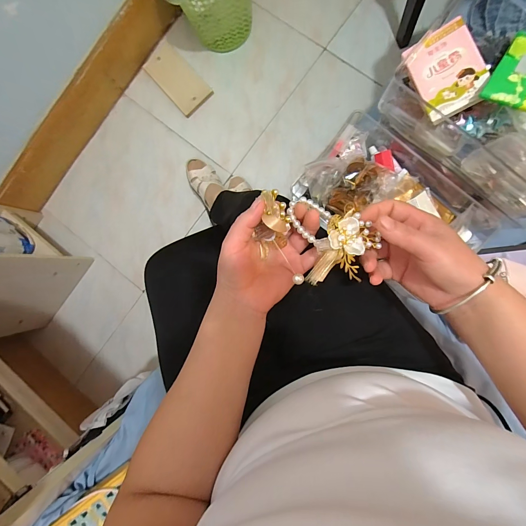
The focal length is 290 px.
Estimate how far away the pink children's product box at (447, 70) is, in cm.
34.1
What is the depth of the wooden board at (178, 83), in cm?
97.2
